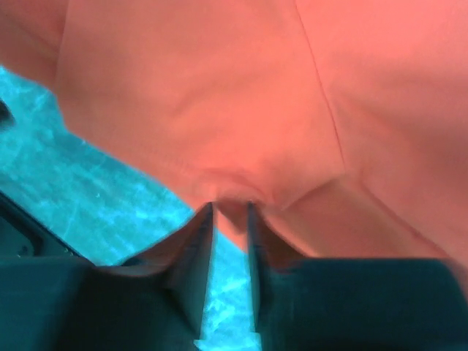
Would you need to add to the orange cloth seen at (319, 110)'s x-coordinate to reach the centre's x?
No.
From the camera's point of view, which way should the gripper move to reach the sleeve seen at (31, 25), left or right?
Left.
